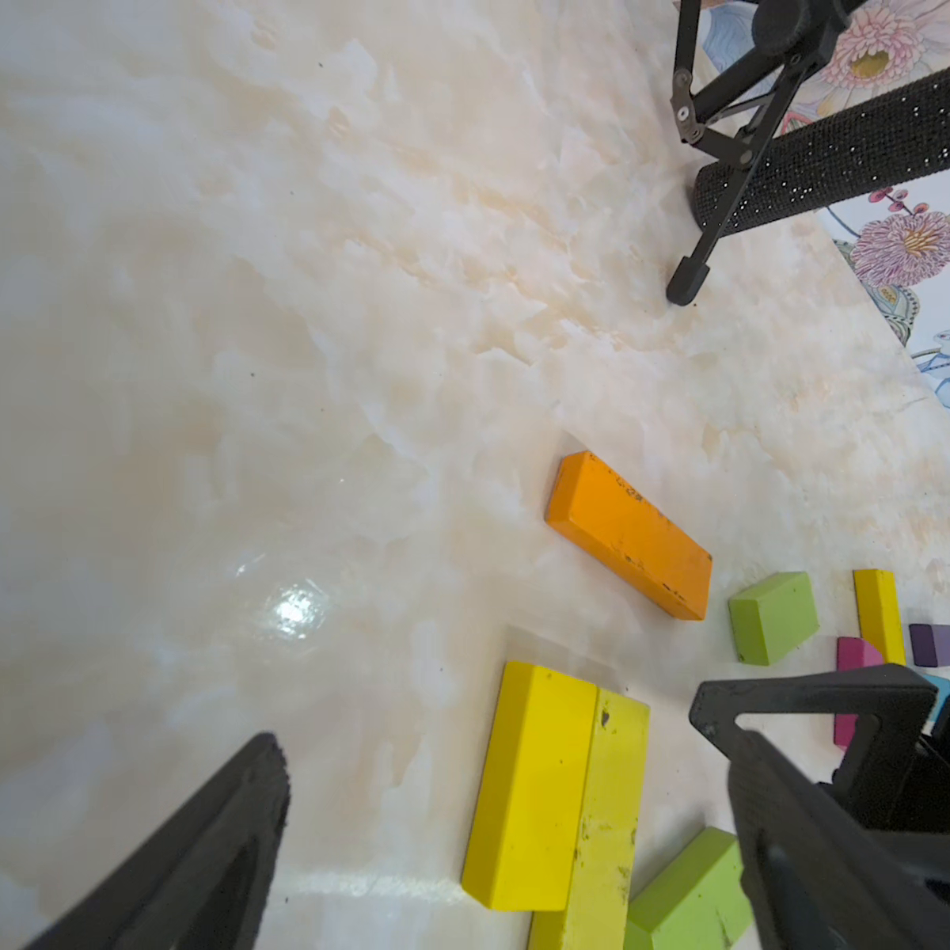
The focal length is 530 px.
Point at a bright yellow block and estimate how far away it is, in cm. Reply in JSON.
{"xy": [520, 853], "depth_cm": 15.1}
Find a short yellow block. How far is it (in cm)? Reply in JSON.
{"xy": [605, 845], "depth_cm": 17.1}
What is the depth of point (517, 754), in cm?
15.6
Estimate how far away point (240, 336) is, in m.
0.14
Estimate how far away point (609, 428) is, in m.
0.23
